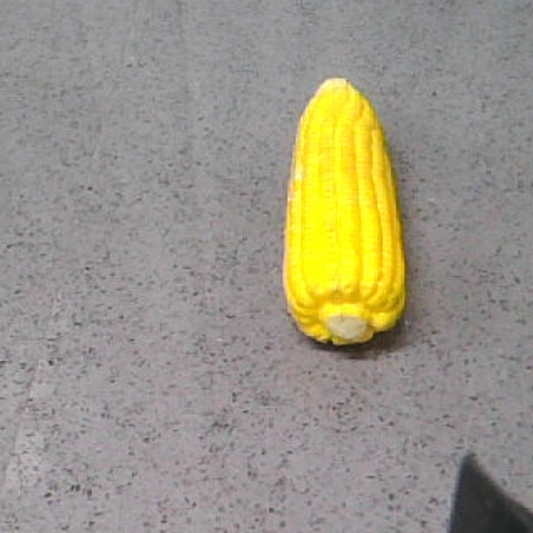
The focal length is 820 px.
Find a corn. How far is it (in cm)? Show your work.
Pixel: (343, 256)
Endpoints: (288, 211), (396, 211)
Size in pixels = 396 − 288 = 108 px
Real size ≈ 4.8 cm
Depth = focal length × real size / size in pixels = 820 × 4.8 / 108 = 36.4 cm
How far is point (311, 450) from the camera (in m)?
0.329
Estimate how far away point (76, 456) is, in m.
0.332
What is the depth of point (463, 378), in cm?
34.9
